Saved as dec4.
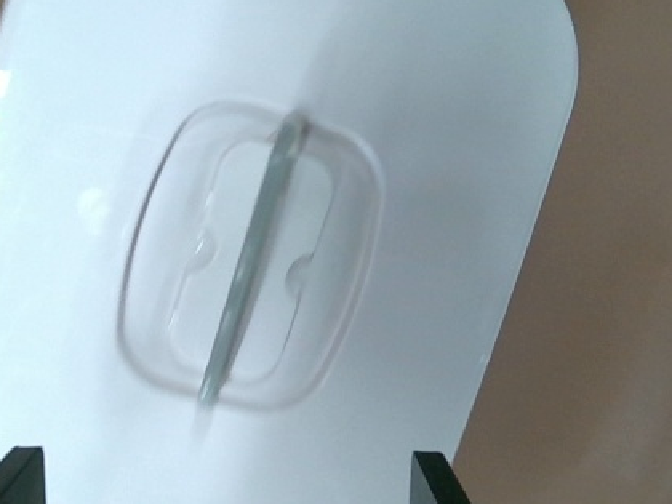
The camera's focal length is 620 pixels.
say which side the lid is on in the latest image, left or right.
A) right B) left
B)

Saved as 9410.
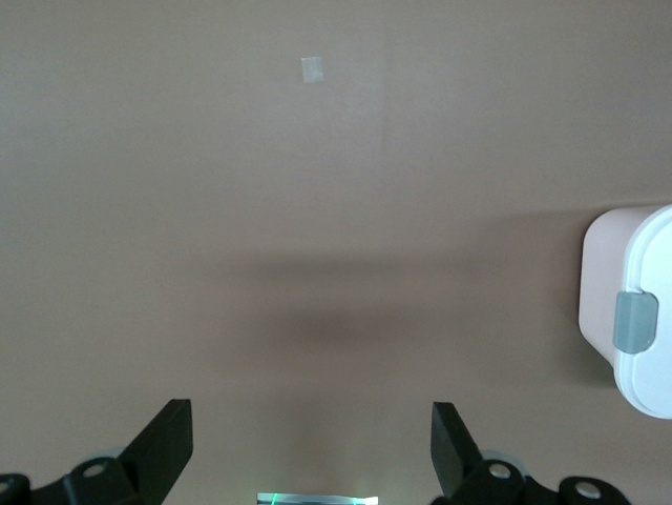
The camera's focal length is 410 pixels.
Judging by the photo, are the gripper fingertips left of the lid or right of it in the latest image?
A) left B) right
A)

